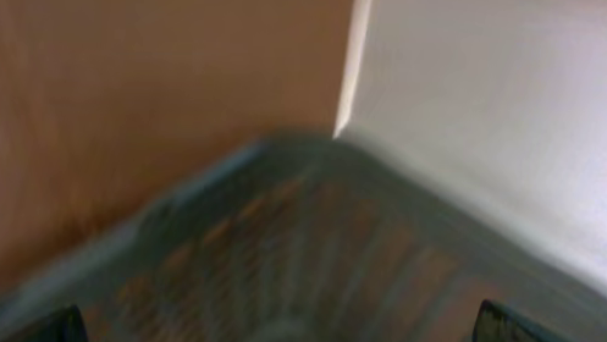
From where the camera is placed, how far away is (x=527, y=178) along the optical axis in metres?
0.505

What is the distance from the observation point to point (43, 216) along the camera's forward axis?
0.334 m

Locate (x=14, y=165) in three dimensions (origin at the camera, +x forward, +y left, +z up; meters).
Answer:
(0.296, 0.226, 0.004)

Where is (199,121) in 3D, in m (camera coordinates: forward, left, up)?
(0.425, 0.112, 0.053)

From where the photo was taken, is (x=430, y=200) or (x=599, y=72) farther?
(x=599, y=72)

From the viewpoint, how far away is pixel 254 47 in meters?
0.436

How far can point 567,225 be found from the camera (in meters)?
0.495

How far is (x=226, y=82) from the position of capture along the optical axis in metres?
0.428

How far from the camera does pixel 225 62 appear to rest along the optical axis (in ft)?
1.358

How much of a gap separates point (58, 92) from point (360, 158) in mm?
241

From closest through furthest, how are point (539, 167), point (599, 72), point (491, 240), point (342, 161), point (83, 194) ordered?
point (491, 240)
point (342, 161)
point (83, 194)
point (599, 72)
point (539, 167)

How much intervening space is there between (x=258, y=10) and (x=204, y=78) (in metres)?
0.092

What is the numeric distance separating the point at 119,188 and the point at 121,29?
0.152 meters

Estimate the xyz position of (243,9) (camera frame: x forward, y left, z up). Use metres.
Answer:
(0.401, 0.061, 0.162)

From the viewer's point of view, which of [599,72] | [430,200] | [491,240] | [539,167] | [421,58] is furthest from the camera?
[421,58]

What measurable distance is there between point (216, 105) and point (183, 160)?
7.0 cm

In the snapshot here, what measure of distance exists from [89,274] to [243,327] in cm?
23.4

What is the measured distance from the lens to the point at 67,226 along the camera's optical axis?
14.08 inches

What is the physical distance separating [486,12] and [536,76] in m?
0.090

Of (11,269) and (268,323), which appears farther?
(268,323)

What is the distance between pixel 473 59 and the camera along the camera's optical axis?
49.1cm

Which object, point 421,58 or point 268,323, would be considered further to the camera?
point 421,58

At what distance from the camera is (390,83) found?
23.02 inches
